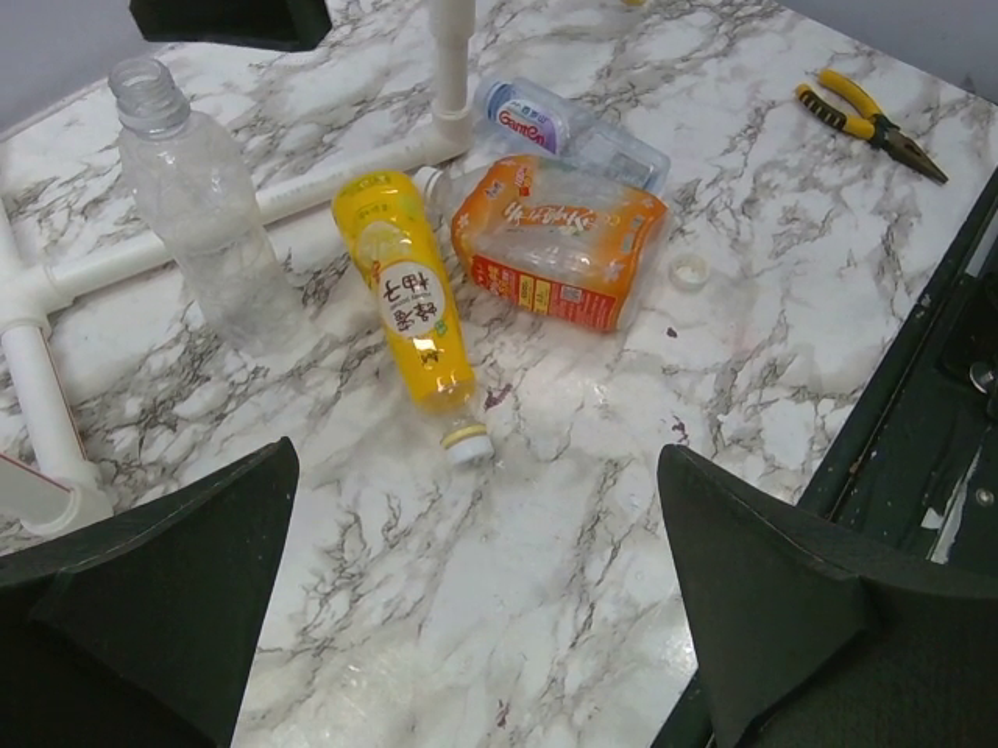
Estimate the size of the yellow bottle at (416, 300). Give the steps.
Actual size ≈ 21.5 cm
Edge pixels: (363, 176), (484, 457)
Size in the image = √((484 − 363)² + (457 − 176)²) = 306 px
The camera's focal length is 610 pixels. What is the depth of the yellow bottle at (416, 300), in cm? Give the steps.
Distance = focal length × actual size ÷ size in the image = 610 × 21.5 ÷ 306 = 42.9 cm
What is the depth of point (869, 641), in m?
0.064
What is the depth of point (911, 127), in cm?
59.4
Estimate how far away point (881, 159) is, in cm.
57.2
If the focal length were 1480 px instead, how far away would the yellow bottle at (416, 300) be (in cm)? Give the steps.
Distance = focal length × actual size ÷ size in the image = 1480 × 21.5 ÷ 306 = 104.0 cm
